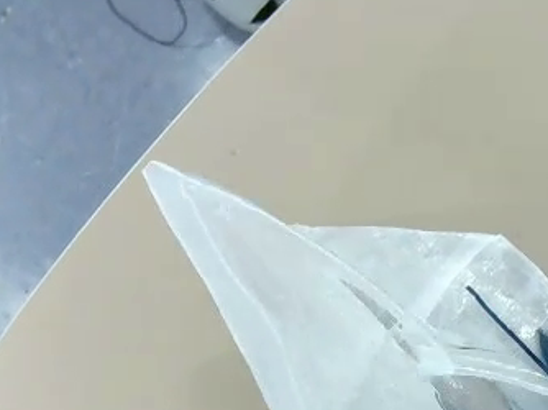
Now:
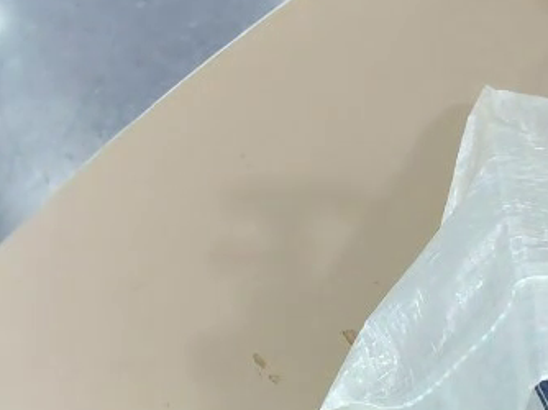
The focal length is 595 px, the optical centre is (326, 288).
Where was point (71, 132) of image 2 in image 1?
[1, 290]
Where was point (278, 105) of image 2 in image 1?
[67, 356]
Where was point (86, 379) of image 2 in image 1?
out of view
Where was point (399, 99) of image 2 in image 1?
[154, 337]
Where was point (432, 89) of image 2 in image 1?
[177, 323]
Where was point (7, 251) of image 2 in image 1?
out of view
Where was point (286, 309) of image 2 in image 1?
out of view
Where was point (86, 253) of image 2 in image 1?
out of view
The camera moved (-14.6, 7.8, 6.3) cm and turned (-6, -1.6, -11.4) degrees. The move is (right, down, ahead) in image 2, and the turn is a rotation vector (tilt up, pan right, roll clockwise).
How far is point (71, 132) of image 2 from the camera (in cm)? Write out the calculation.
Same point in image 1: (1, 290)
Lens distortion: too large to triangulate
Depth by eye: about 129.7 cm
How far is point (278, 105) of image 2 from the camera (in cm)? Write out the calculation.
Same point in image 1: (67, 356)
Lens distortion: too large to triangulate
Depth by eye: about 33.9 cm
